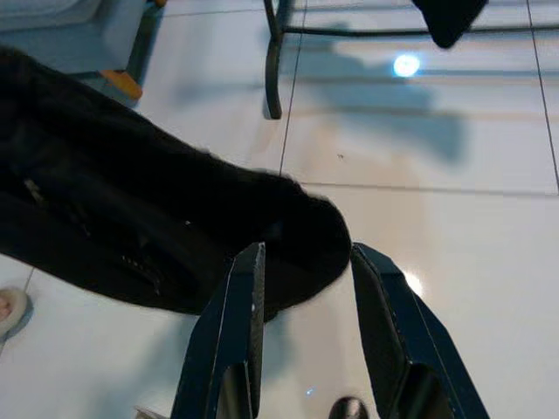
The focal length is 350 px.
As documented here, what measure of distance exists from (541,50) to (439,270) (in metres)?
0.603

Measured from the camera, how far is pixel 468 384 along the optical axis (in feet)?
0.210

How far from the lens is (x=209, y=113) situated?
37.38 inches

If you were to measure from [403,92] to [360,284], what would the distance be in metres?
0.879

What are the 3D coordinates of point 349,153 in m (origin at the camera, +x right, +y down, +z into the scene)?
(0.170, -0.126, 0.840)

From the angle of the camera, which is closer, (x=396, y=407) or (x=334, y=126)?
(x=396, y=407)

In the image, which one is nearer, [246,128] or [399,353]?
[399,353]

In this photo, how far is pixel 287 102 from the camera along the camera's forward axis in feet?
3.021

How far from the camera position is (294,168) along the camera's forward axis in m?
0.849

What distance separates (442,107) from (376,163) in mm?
216

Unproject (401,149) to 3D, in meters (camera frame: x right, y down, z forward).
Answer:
(0.287, -0.132, 0.824)

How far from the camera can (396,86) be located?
0.882 meters

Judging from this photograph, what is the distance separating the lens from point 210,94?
3.194 feet

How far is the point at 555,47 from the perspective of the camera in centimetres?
83.9

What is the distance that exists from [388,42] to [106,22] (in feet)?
2.264

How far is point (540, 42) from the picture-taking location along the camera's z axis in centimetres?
85.1

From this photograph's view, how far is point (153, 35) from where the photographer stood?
111.1cm

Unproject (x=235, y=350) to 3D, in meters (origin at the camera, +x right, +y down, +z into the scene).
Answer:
(-0.008, 0.028, 0.068)

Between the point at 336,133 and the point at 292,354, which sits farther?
the point at 336,133

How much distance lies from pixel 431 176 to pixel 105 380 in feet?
2.746

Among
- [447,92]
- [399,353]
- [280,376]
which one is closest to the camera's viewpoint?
[399,353]

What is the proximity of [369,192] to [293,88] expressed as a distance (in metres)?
0.351

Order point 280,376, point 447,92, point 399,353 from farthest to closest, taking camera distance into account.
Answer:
1. point 447,92
2. point 280,376
3. point 399,353
